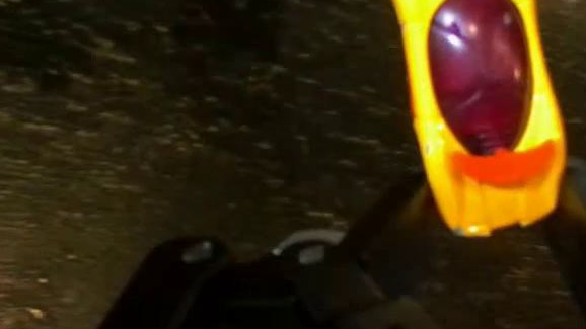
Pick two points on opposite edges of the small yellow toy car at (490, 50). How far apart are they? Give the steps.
Real size ~ 2.6 cm
Endpoints: (406, 63), (541, 43)
Size in pixels = sqrt((541 - 406)**2 + (63 - 43)**2) = 136 px
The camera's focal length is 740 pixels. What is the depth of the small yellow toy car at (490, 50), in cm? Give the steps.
Distance from the camera = focal length * real size / size in pixels = 740 * 2.6 / 136 = 14.1 cm
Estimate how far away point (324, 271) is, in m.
0.116
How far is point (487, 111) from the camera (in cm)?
14.2
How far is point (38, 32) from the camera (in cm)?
17.6
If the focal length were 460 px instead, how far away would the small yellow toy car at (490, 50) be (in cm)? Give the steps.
Distance from the camera = focal length * real size / size in pixels = 460 * 2.6 / 136 = 8.8 cm
